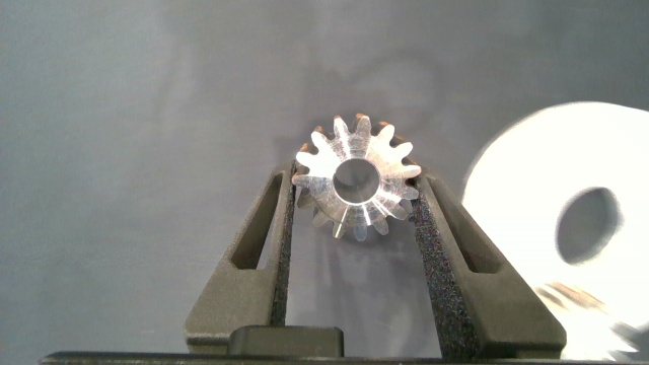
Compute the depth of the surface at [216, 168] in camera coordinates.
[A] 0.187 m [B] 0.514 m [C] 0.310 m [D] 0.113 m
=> A
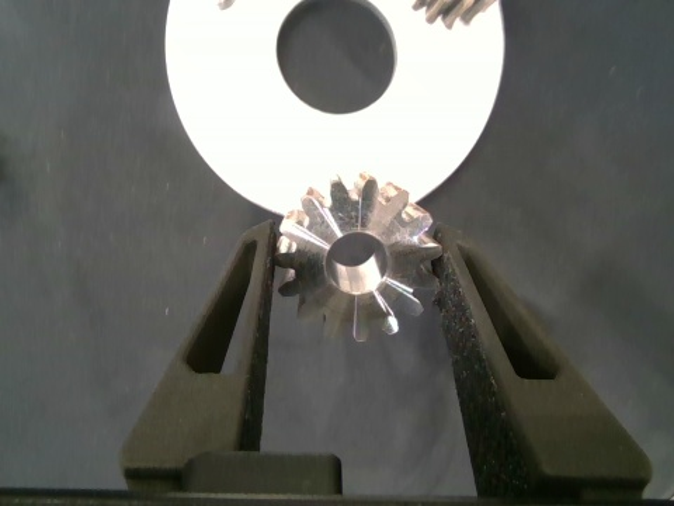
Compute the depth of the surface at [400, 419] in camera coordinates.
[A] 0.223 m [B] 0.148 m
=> A
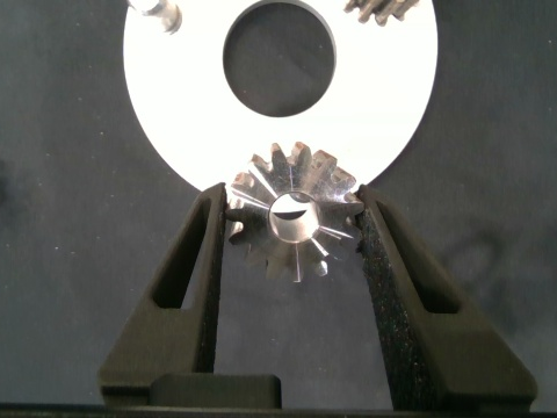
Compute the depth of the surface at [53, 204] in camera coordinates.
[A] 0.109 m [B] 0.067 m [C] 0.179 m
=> C
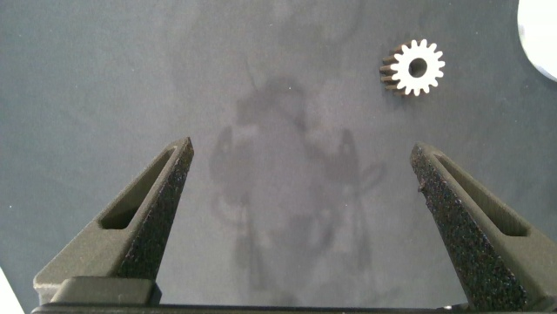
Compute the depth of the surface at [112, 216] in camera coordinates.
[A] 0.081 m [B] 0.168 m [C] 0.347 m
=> A
